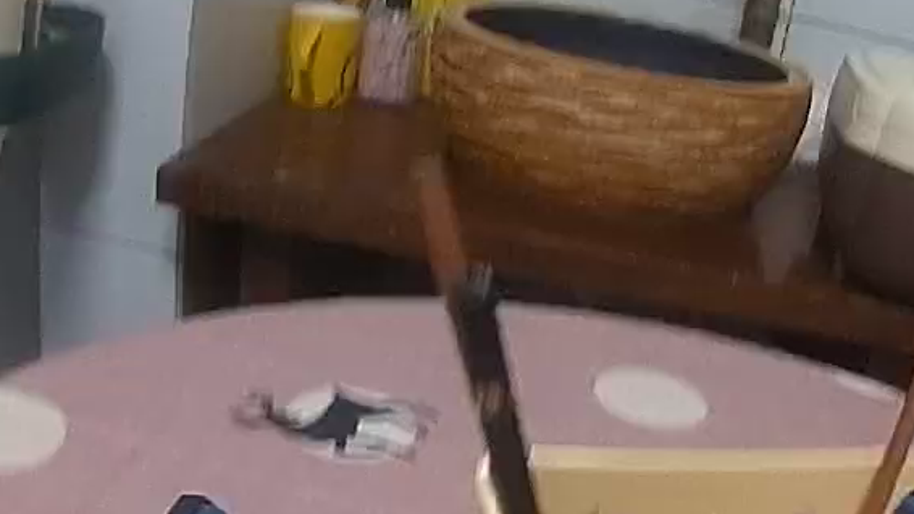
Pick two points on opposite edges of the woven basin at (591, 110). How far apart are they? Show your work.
Real span ≈ 34.1 cm
Edge pixels: (430, 74), (790, 154)
Apparent span = √((790 − 430)² + (154 − 74)²) = 369 px
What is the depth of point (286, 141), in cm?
96.5
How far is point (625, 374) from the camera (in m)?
0.63
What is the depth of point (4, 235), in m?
0.86
